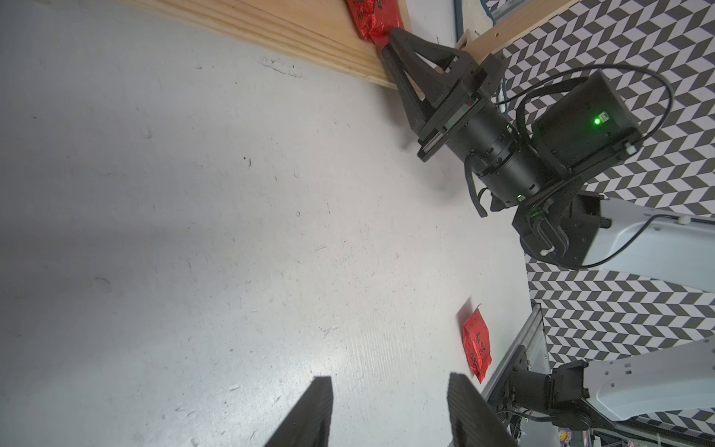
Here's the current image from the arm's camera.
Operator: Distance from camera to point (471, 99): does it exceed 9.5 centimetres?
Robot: Yes.
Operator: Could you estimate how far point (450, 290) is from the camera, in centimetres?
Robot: 36.9 centimetres.
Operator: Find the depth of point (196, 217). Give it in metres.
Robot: 0.155 metres.
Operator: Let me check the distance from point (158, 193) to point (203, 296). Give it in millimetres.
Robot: 61 millimetres.
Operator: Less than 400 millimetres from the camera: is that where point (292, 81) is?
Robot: Yes.
